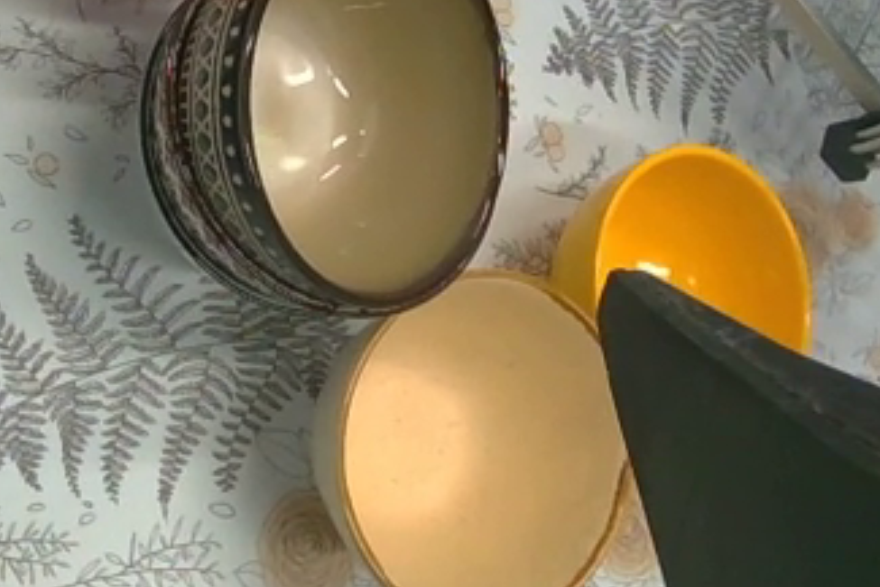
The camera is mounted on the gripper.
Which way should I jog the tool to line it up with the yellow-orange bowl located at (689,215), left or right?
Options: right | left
right
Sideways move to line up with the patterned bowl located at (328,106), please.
right by 0.3 inches
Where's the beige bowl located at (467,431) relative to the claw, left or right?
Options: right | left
right
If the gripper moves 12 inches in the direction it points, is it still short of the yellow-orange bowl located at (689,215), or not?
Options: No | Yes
No
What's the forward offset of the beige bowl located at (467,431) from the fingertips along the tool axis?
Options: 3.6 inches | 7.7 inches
3.6 inches
